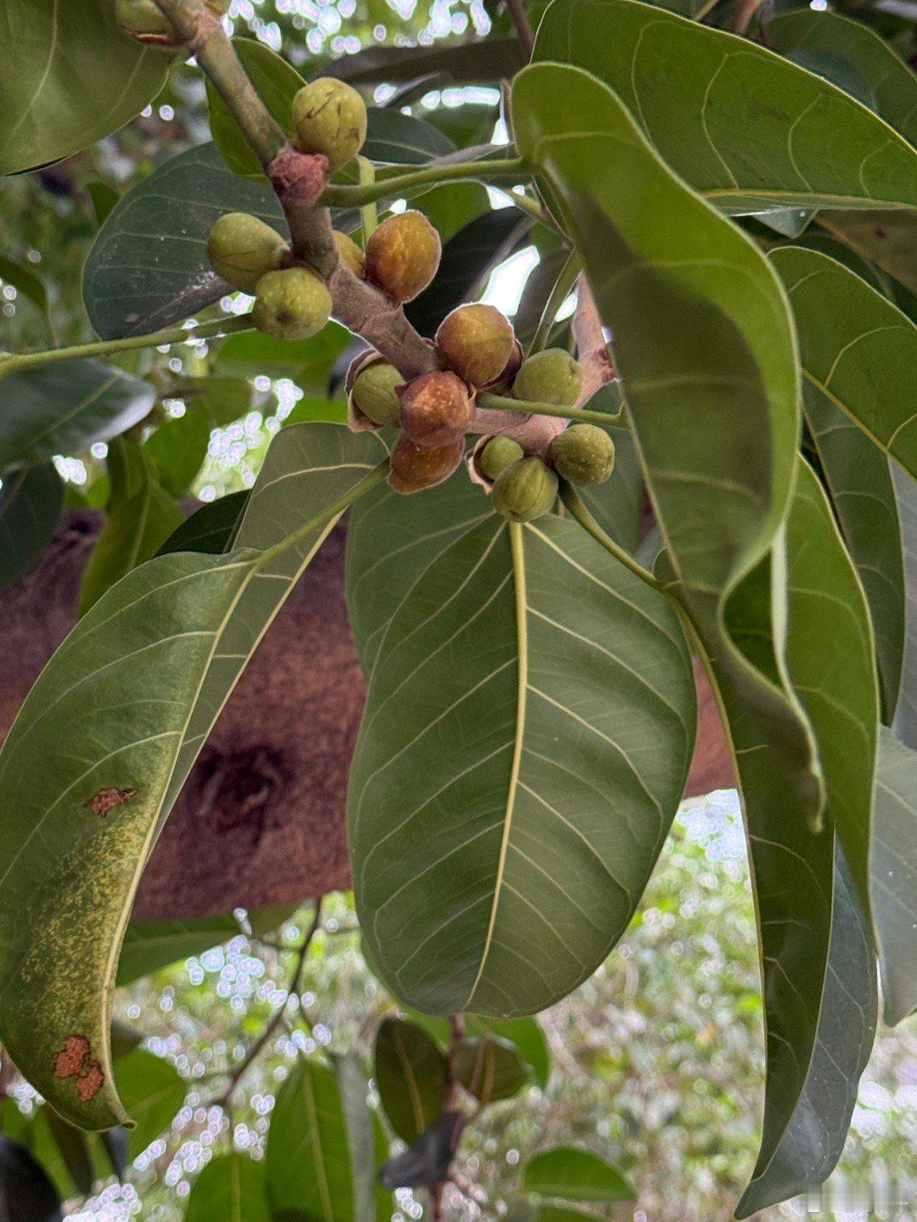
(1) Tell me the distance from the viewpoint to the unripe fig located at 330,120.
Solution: About 29.0 centimetres.
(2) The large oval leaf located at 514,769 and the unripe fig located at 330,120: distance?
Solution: About 16.6 centimetres.
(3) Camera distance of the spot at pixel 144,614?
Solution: About 34.1 centimetres.
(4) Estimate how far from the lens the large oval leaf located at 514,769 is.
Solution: About 39.5 centimetres.
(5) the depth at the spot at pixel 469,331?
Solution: About 32.6 centimetres.
